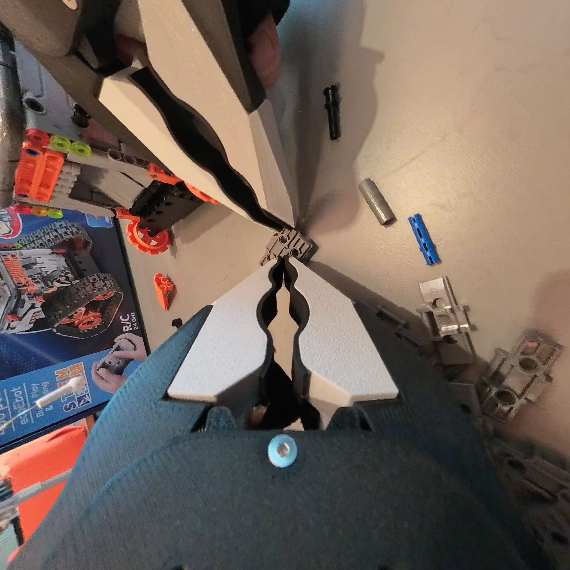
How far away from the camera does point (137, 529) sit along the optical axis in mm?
40

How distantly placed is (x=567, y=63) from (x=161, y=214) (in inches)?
9.02

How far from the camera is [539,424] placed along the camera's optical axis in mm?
95

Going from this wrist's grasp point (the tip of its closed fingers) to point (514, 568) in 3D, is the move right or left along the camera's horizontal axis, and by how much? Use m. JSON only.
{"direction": "right", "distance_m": 0.035}

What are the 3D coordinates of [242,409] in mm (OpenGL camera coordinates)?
(-13, -38, -73)

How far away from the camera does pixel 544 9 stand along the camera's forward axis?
0.266ft

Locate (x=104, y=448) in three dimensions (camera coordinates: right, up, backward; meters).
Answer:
(-0.040, -0.036, -0.053)

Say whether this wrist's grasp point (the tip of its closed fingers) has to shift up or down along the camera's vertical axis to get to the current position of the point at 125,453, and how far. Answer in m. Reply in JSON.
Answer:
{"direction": "down", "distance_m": 0.052}

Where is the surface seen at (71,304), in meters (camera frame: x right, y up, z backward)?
(-0.249, -0.023, -0.279)

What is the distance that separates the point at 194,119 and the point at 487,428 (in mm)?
186

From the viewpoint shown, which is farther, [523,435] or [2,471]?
[2,471]

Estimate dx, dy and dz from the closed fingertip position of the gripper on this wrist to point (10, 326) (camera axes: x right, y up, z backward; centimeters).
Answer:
(-27.9, -5.8, -9.1)

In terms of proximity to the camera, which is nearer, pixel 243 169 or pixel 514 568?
pixel 514 568

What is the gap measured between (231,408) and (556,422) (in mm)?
124

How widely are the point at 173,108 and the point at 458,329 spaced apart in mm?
157

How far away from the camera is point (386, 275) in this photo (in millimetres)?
124

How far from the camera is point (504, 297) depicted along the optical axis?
0.318 feet

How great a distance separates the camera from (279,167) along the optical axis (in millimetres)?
111

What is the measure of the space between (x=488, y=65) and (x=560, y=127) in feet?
0.116

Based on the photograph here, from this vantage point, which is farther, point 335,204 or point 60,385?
point 60,385

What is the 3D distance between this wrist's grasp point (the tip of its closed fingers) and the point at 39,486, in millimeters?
247

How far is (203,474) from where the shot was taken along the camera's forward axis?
0.046 meters

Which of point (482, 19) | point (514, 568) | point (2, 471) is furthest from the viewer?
point (2, 471)

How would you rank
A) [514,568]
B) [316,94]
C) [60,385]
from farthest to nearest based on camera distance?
[60,385] > [316,94] > [514,568]

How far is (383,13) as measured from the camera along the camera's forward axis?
11.0 cm

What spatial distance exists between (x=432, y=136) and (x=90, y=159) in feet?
0.589

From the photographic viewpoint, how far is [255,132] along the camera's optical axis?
0.312 ft
